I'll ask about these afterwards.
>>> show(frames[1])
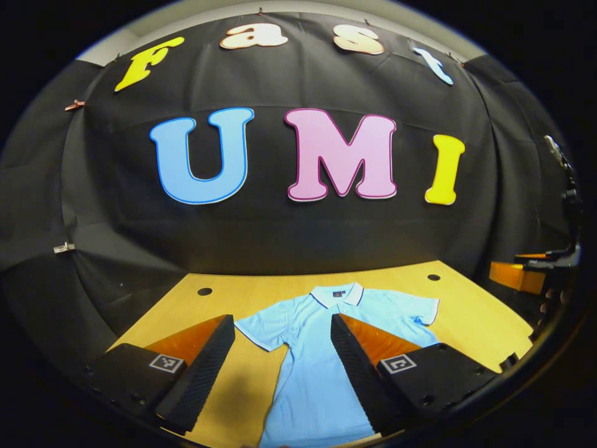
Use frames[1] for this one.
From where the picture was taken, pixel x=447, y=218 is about 25 in away.
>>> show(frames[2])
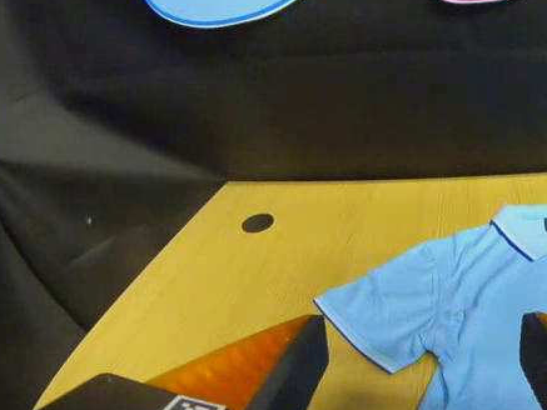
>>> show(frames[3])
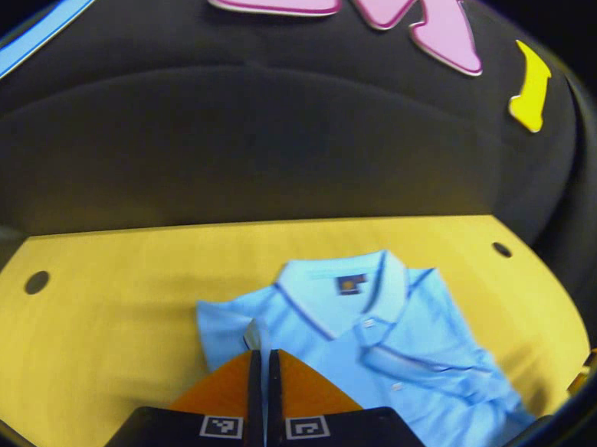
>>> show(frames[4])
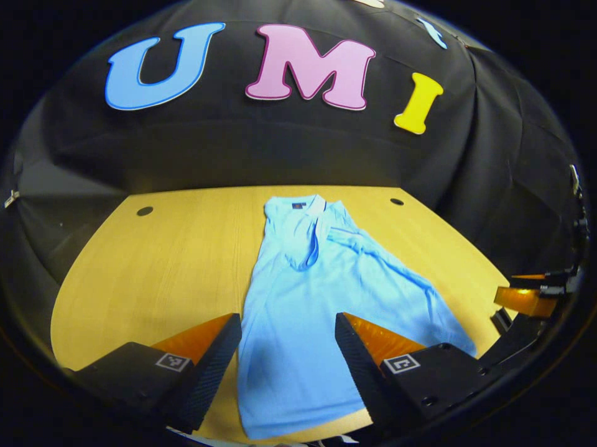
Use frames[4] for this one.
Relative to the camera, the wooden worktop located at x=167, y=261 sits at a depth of 12 in.
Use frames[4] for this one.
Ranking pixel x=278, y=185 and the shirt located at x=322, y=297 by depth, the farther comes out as pixel x=278, y=185.
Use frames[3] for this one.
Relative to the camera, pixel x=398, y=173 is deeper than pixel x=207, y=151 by 3 in.
